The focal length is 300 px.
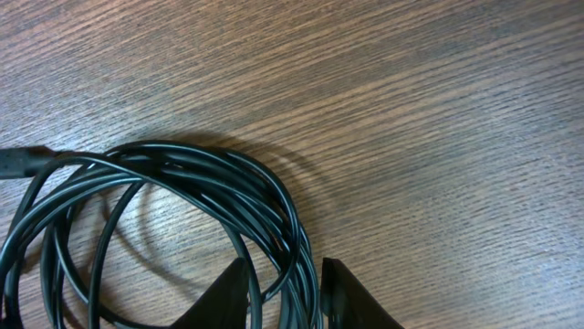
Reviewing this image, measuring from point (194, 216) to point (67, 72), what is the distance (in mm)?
76

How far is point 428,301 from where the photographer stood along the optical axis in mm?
123

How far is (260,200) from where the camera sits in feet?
0.353

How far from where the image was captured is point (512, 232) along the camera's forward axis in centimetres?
11.8

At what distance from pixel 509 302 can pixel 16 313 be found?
20.7 cm

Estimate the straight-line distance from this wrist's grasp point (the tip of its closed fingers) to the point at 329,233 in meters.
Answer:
0.032

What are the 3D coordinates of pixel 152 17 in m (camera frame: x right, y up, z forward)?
(-0.052, 0.056, 0.113)

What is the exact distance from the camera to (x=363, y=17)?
0.110m

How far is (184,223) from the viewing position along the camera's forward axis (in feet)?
0.405

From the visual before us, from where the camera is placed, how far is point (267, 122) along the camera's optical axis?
0.116 metres

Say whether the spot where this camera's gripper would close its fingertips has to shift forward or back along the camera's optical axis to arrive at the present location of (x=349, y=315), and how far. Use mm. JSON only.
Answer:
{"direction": "back", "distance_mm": 32}

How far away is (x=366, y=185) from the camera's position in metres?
0.118

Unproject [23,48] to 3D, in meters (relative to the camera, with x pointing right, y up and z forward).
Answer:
(-0.106, 0.046, 0.117)

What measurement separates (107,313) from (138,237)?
0.037 m

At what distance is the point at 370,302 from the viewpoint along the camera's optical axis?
0.065m

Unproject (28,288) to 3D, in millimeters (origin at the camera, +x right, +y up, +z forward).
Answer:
(-115, -55, 130)

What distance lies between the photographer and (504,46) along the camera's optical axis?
109mm

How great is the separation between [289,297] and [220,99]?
0.270 ft

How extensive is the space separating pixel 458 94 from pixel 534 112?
0.030 meters

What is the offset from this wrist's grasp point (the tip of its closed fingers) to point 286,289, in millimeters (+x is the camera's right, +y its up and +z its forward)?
(-1, -14, 20)

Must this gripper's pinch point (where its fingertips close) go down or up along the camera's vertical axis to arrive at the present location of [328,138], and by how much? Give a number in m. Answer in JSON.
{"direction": "up", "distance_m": 0.045}

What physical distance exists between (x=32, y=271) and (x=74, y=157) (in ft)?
0.217
